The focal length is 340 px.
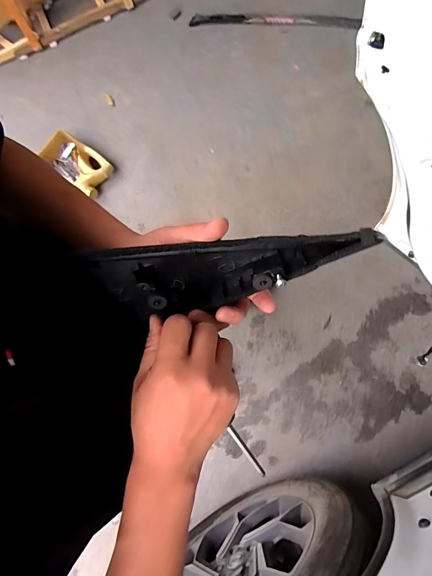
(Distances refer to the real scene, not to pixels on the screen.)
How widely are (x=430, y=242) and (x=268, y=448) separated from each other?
94.9cm

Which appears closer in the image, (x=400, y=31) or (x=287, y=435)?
(x=400, y=31)

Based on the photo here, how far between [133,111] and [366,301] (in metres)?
1.35

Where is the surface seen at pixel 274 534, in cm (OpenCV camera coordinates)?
(16.8, 68.3, 92.1)

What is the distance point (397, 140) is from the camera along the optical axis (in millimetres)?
562

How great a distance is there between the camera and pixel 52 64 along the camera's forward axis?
174.2cm

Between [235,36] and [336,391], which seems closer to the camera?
[336,391]

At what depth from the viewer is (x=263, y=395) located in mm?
1324

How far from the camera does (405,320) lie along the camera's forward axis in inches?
50.83

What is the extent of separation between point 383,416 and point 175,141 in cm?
146.5

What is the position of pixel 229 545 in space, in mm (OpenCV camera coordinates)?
(44, 768, 1001)

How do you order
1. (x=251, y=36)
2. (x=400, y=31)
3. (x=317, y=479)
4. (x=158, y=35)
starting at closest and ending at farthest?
(x=400, y=31)
(x=317, y=479)
(x=251, y=36)
(x=158, y=35)

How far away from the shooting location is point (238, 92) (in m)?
1.54

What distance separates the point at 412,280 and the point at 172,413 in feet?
4.42

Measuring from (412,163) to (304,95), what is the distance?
1126mm

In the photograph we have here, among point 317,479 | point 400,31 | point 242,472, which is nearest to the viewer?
point 400,31

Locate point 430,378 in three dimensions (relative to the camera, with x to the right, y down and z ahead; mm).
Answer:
(841, 354, 1244)

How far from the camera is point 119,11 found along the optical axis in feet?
5.74

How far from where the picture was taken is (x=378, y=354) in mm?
1288

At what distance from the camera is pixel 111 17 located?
174.3 centimetres

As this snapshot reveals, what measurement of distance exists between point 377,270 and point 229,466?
97.2 cm

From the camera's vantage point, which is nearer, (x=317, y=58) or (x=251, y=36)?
(x=251, y=36)

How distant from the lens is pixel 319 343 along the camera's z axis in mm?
1320
